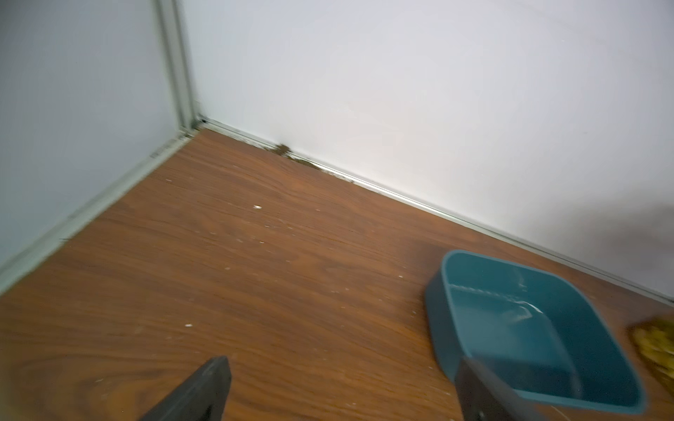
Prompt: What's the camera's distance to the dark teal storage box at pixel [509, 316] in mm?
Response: 364

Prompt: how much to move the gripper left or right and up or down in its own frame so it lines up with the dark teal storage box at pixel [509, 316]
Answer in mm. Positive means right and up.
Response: (265, -191)

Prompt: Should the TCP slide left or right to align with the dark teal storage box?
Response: right

